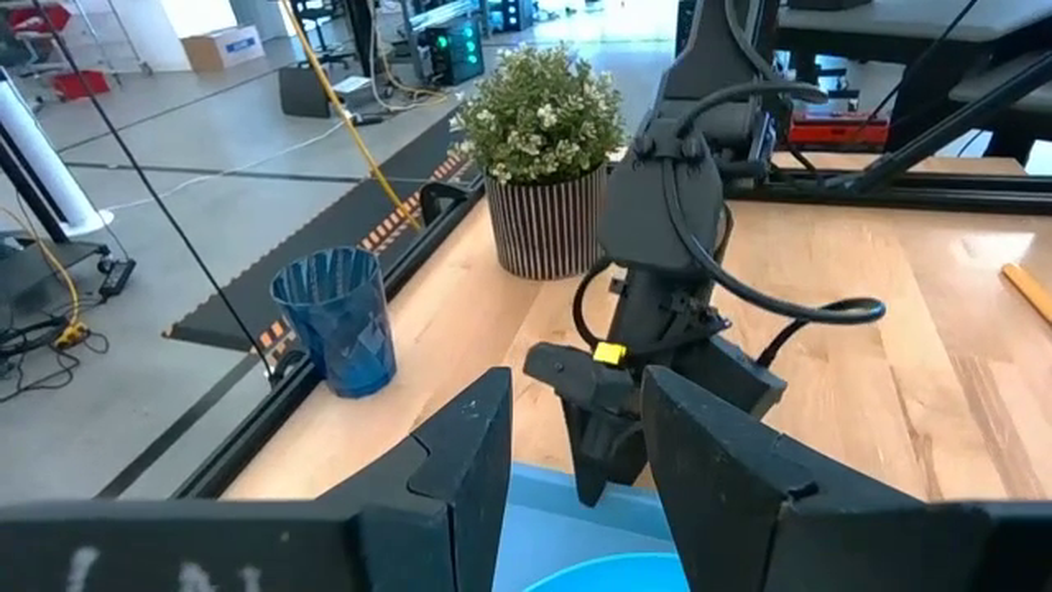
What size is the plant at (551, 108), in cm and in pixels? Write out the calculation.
Real size ≈ 14.1 cm
Edge pixels: (502, 183), (583, 62)
Size in pixels = √((583 − 502)² + (183 − 62)²) = 146 px
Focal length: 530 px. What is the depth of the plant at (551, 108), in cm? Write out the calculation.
Distance = focal length × real size / size in pixels = 530 × 14.1 / 146 = 51.2 cm
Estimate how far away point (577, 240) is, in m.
0.579
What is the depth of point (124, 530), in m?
0.035
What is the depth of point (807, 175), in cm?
70.1
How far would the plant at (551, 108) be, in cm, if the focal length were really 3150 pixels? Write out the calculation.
Distance = focal length × real size / size in pixels = 3150 × 14.1 / 146 = 304.2 cm
